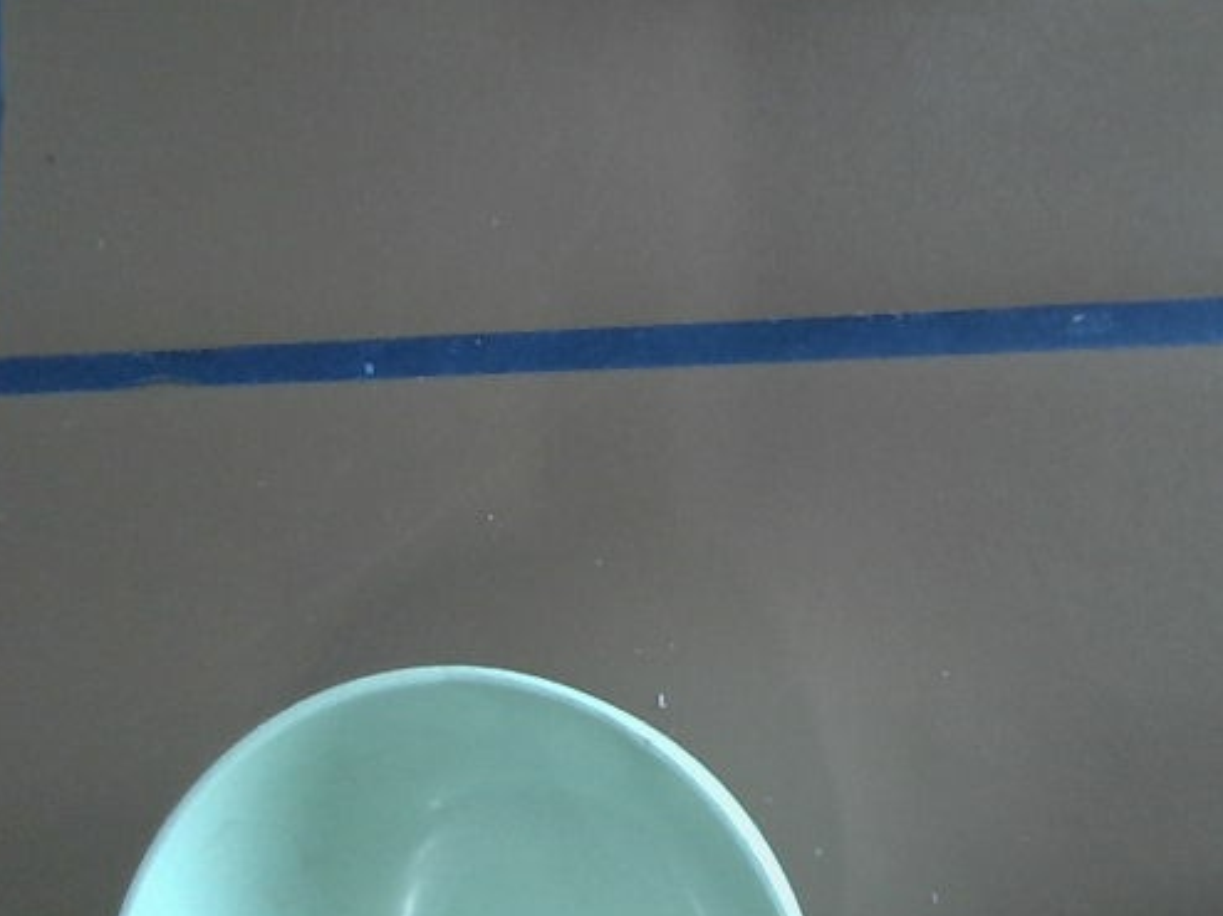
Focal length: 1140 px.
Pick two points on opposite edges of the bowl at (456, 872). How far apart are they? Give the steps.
True size ≈ 12.0 cm
Edges: (137, 873), (783, 873)
Apparent size = 783 - 137 = 646 px
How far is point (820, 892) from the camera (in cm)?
24.3
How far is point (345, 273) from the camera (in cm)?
27.7
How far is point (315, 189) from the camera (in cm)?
28.1
